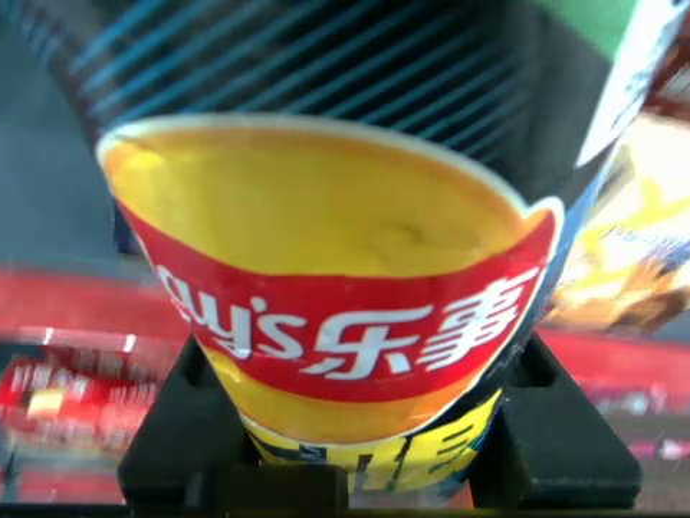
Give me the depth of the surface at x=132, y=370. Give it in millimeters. 538 millimeters
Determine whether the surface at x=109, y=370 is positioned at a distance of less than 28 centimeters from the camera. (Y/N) N
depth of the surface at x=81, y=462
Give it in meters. 0.55 meters
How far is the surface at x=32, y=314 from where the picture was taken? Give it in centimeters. 27 centimeters
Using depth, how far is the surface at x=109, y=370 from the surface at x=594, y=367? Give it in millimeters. 491 millimeters
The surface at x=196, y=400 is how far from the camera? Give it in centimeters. 8 centimeters
